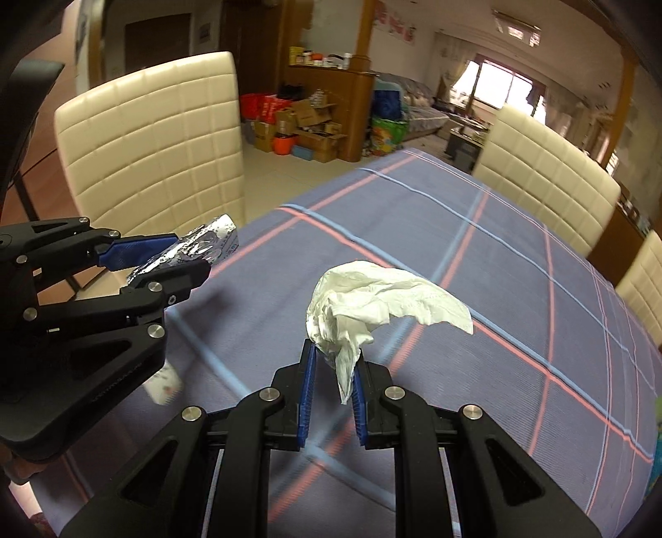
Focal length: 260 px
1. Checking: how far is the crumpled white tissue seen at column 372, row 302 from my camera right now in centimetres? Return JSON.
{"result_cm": 11.0}
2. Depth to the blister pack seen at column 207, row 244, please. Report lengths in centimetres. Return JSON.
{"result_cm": 13.8}
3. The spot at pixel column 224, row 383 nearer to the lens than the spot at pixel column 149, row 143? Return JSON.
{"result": true}
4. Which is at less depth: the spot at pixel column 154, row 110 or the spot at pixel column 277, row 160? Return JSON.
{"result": "spot at pixel column 154, row 110"}
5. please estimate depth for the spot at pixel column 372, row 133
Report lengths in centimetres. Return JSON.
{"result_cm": 221.1}
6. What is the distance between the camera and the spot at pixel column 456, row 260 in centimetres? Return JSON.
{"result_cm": 25.1}
